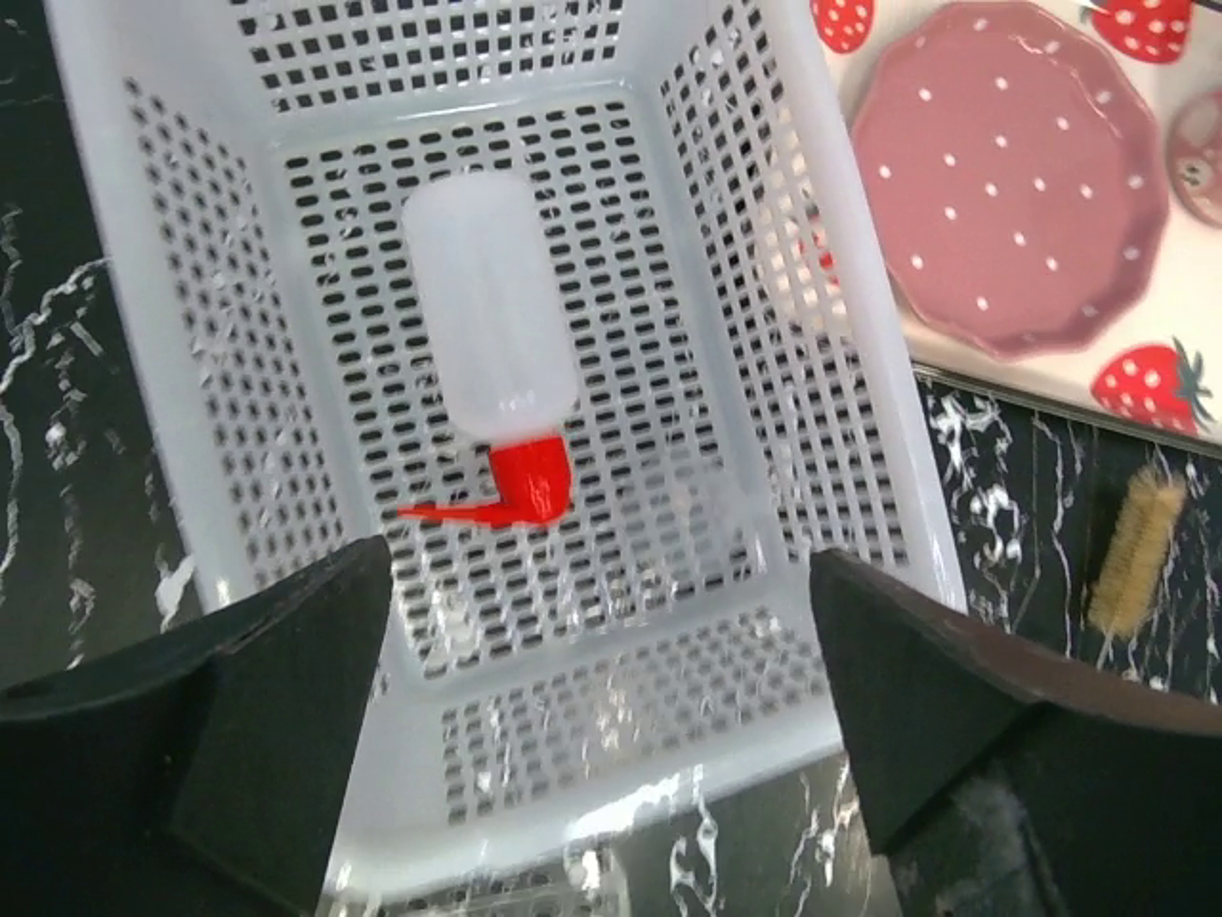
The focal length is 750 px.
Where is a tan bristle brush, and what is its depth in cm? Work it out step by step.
Location: (1121, 602)
Endpoints: (1110, 635), (1163, 475)
Span in the image = sqrt((1163 - 1110)**2 + (635 - 475)**2) = 169 px
Physical span ~ 9.5 cm
Distance from the camera = focal length * physical span / span in the image = 750 * 9.5 / 169 = 42.2 cm
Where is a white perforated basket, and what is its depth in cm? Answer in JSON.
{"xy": [592, 669], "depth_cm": 34.9}
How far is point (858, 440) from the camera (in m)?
0.312
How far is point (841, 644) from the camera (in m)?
0.134
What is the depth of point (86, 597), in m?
0.327
